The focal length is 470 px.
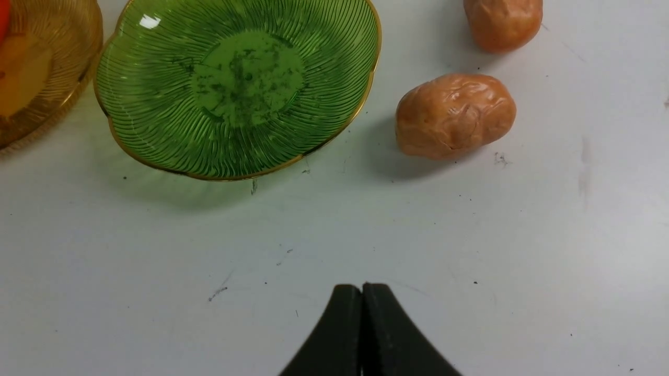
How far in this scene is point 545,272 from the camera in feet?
1.179

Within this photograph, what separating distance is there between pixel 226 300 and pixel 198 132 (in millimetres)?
153

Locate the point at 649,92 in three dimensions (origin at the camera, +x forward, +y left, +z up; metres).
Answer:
(0.408, -0.261, 0.089)

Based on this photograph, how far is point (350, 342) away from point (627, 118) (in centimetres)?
40.5

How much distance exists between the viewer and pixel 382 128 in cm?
41.9

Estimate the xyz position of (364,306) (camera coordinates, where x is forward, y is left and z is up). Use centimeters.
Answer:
(10.1, -0.4, -2.3)

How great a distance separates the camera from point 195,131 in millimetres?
428

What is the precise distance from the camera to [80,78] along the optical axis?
0.396 m

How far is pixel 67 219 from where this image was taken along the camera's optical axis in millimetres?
413

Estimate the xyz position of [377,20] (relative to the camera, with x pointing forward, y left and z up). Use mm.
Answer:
(409, -28, 152)

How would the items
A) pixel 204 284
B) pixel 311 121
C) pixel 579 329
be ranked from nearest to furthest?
1. pixel 579 329
2. pixel 204 284
3. pixel 311 121

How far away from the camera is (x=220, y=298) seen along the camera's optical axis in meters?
0.374

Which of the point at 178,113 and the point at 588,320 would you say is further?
the point at 178,113

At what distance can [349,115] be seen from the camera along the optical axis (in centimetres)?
38.0

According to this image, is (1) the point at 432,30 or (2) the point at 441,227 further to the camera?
(1) the point at 432,30

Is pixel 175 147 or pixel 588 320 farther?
pixel 175 147

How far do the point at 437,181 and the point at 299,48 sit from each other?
187 mm

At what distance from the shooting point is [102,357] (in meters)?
0.365

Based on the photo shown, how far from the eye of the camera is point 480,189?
15.31 inches

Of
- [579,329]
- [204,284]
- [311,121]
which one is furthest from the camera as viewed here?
[311,121]

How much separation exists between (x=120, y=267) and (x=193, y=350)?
0.096 m

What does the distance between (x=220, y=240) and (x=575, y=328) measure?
0.917 ft

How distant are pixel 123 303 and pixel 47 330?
6.2 cm
